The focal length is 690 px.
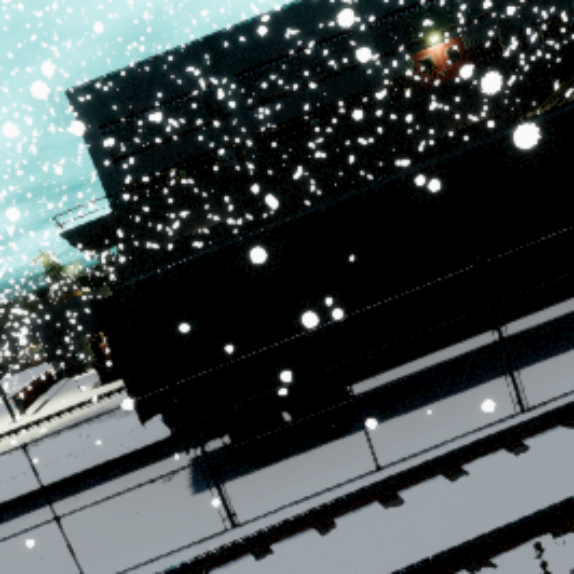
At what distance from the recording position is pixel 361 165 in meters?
42.9

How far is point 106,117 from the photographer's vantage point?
132 feet

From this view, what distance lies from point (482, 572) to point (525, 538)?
0.56 m

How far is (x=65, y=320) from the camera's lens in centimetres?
4710

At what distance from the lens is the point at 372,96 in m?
42.9

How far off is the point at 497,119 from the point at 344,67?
9.09 m

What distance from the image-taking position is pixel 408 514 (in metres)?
7.12

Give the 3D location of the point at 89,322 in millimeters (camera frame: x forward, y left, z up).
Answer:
(47394, 13863, -2693)

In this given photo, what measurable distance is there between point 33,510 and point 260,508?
26.7 ft

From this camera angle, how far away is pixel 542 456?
7.55m

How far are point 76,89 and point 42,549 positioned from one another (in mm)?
32640

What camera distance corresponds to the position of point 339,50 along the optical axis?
4289 centimetres

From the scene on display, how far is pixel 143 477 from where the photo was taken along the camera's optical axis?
14.3 metres

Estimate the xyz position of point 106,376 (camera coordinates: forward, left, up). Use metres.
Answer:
(32.74, 8.84, -4.47)

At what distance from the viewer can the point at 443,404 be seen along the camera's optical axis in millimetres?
12282

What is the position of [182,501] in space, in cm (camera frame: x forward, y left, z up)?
(1173, 188, -386)
